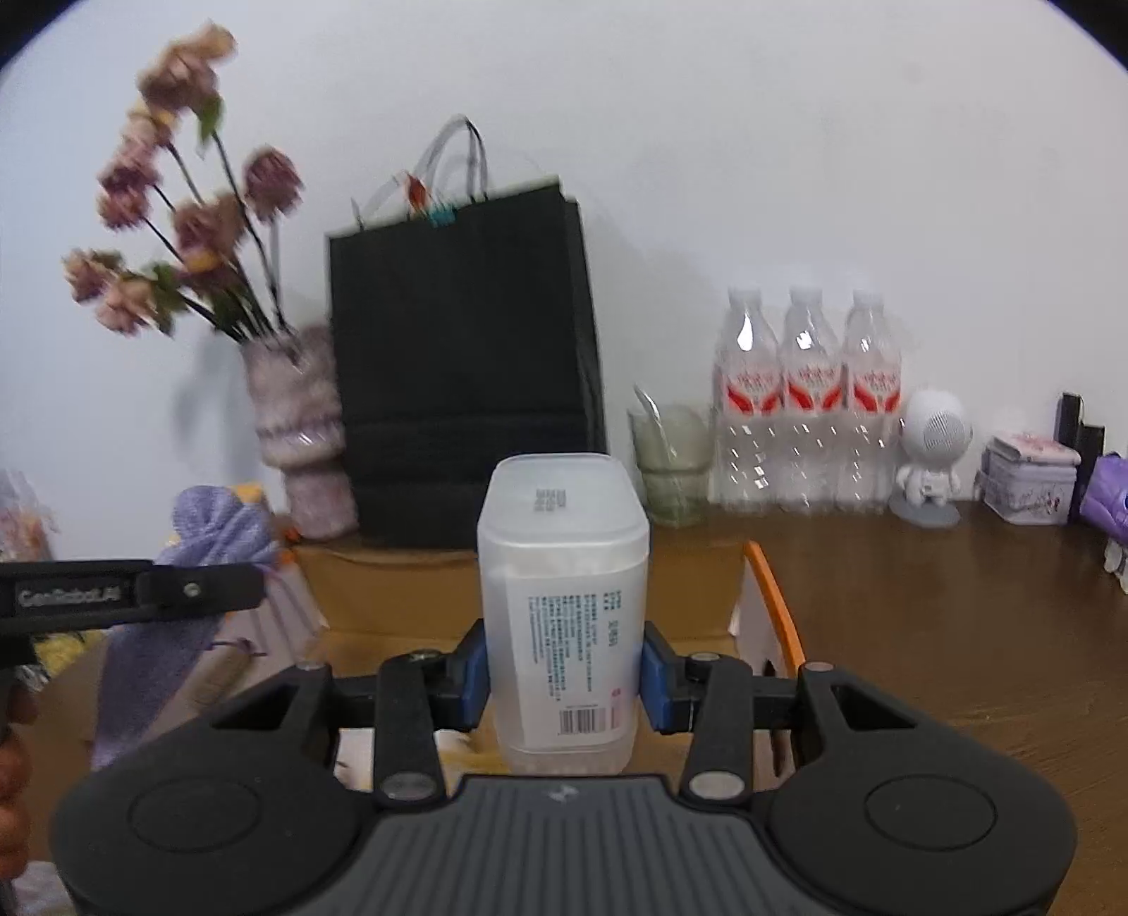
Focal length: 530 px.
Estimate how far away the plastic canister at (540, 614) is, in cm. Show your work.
Physical size ≈ 3.5 cm
Edge pixels: (483, 614), (645, 614)
Size in the image = 645 − 483 = 162 px
Depth = focal length × physical size ÷ size in the image = 530 × 3.5 ÷ 162 = 11.5 cm
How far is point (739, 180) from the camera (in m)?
0.433
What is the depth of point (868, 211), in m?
0.410
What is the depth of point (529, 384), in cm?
44.3
